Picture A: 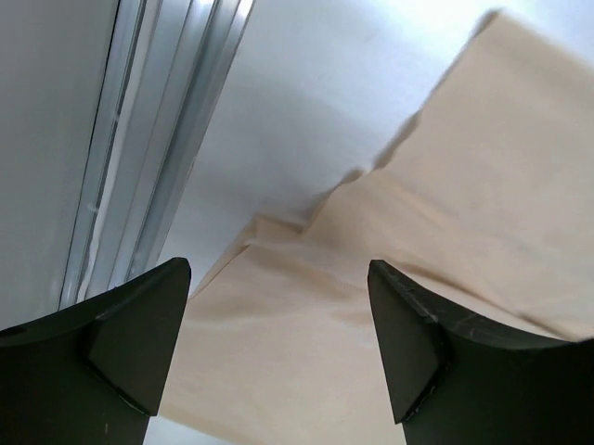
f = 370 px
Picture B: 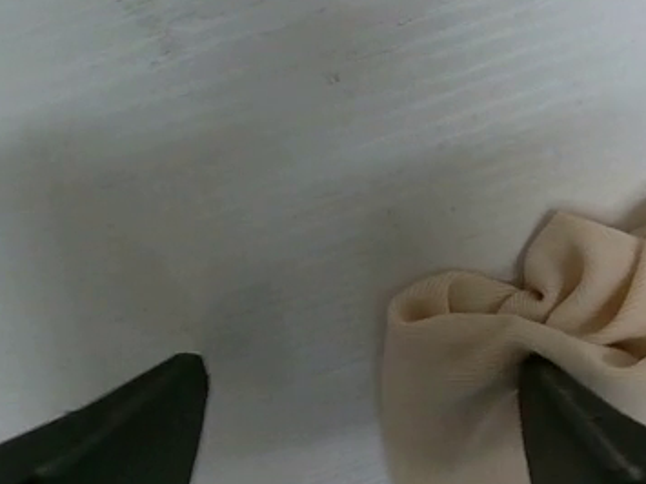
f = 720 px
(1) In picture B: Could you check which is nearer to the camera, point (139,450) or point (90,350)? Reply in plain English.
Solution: Between point (139,450) and point (90,350), the one that comes first in depth is point (139,450).
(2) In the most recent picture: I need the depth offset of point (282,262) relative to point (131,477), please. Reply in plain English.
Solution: The front-to-back separation from point (131,477) back to point (282,262) is 3.9 cm.
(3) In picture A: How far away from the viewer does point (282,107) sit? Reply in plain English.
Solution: Point (282,107) is at a depth of 16.6 cm.
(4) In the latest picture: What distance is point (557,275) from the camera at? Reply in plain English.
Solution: Point (557,275) sits 14.8 cm from the camera.
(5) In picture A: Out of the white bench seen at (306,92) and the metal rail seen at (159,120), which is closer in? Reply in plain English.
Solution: Depth-wise, of the white bench seen at (306,92) and the metal rail seen at (159,120), the nearer is the white bench.
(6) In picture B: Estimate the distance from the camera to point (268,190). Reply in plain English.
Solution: From where the picture was taken, point (268,190) is about 13.8 cm away.
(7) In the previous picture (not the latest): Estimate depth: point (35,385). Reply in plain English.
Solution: The image puts point (35,385) at a depth of 6.2 cm.
